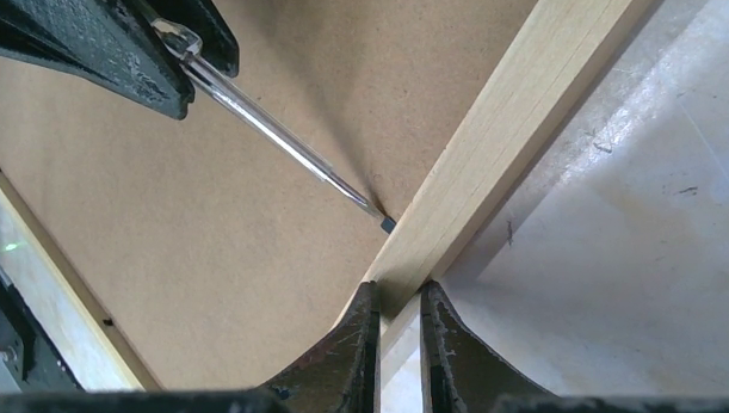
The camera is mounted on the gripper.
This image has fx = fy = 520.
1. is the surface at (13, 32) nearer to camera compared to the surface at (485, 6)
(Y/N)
N.
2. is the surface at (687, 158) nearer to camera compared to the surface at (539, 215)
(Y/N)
Y.
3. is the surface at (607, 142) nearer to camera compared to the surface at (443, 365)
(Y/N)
N.
